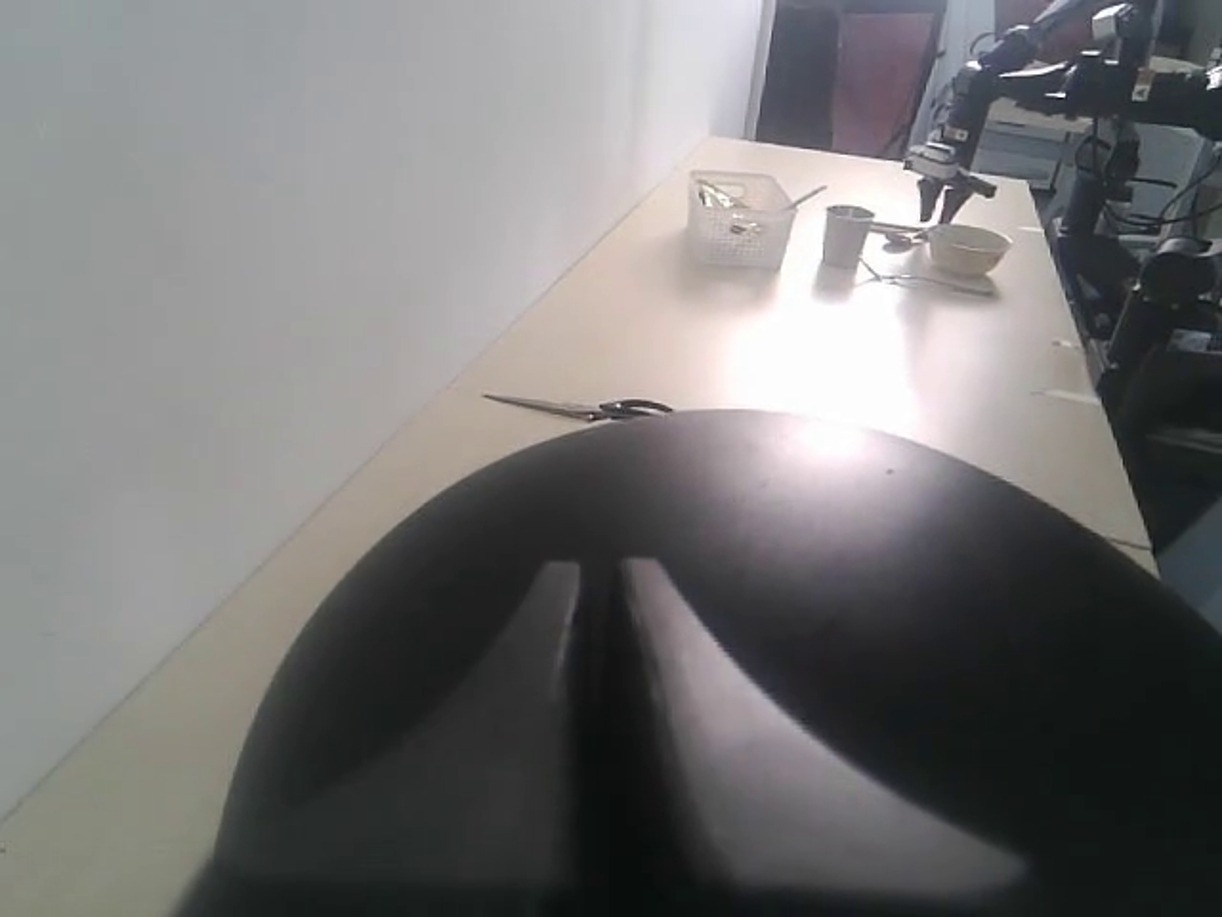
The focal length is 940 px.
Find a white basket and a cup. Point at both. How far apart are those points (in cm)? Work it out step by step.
White basket: at (736, 237), depth: about 123.2 cm
Cup: at (850, 220), depth: about 123.2 cm
Difference across the image: about 15.1 cm
Depth difference = 123.2 - 123.2 = 0.0 cm
Total distance = sqrt(difference across the image^2 + depth difference^2) = sqrt(15.1^2 + 0.0^2) = 15.1 cm
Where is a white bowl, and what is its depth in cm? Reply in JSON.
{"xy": [961, 249], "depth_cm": 123.3}
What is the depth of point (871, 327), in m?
1.086
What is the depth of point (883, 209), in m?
1.486
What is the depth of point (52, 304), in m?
0.449
